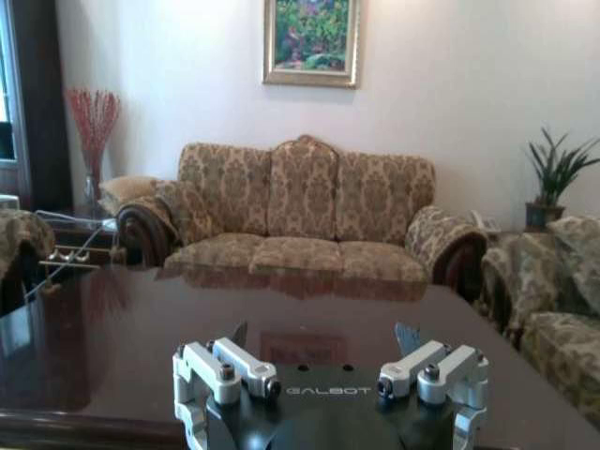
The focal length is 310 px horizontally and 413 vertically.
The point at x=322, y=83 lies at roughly 2.7 metres from the camera.
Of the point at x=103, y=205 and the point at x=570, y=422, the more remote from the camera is the point at x=103, y=205.
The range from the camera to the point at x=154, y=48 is 2.7 metres.
